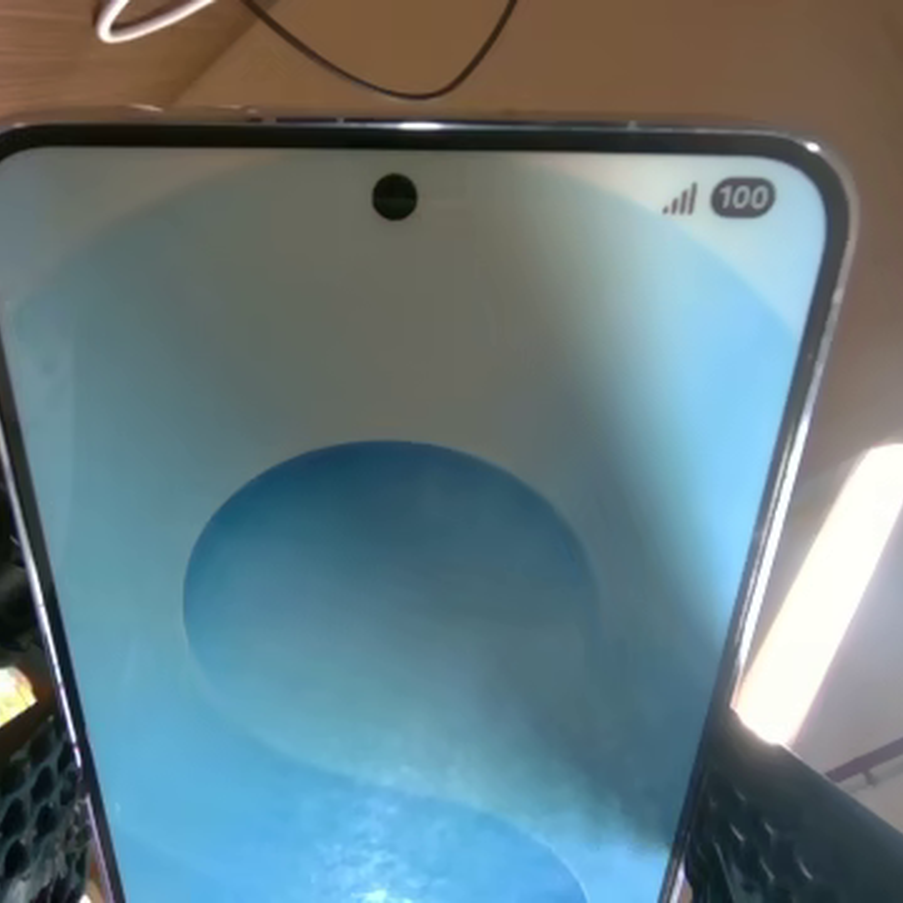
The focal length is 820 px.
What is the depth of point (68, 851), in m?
0.09
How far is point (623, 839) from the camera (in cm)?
9.4
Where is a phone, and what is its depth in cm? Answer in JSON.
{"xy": [400, 359], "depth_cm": 7.0}
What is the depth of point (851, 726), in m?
2.33
